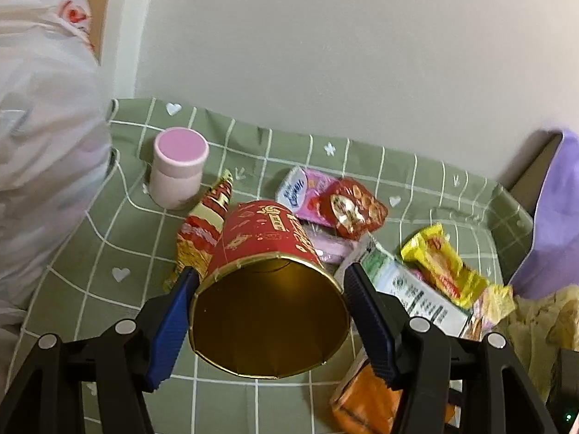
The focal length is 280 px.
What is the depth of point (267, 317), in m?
0.15
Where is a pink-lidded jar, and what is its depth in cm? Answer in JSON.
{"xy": [180, 150], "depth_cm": 23.4}
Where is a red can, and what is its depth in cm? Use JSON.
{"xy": [267, 314], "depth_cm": 14.8}
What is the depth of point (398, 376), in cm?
6.2
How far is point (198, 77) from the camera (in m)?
0.27
